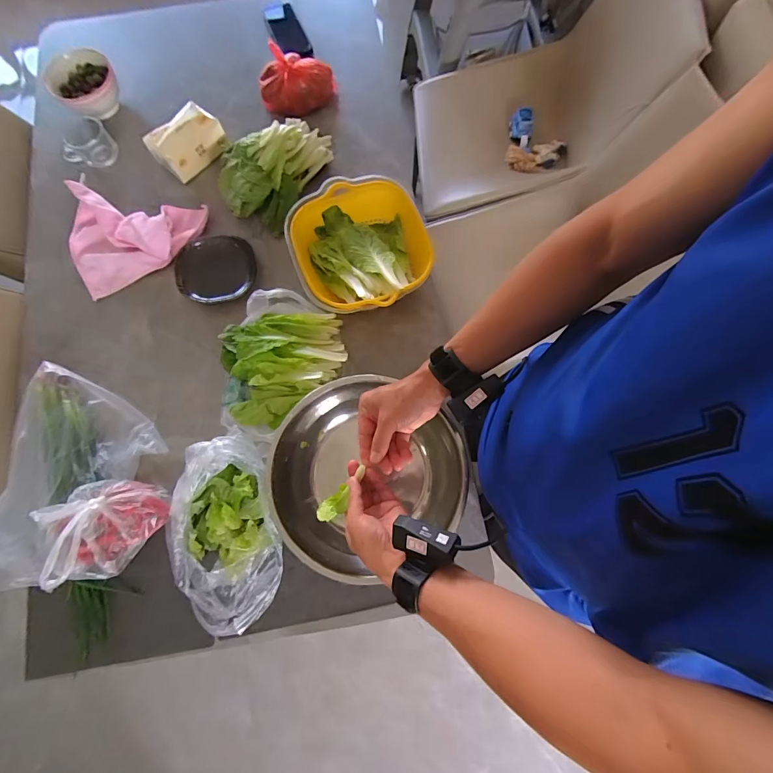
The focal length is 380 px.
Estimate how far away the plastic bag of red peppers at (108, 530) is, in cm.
60.3
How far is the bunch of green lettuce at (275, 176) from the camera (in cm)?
75.6
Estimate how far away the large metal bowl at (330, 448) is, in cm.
62.7
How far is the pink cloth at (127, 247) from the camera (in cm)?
74.3
